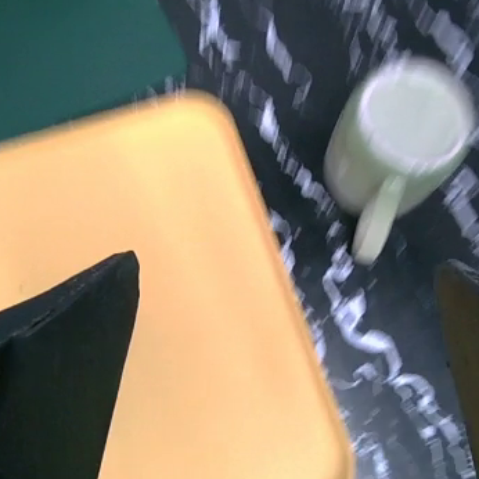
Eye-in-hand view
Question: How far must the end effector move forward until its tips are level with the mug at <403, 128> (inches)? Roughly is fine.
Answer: ~7 in.

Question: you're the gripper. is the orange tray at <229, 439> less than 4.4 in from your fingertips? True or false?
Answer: False.

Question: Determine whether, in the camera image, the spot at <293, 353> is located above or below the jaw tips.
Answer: Below.

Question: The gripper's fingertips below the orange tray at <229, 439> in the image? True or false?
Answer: False.

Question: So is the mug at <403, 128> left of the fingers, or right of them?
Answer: Right.

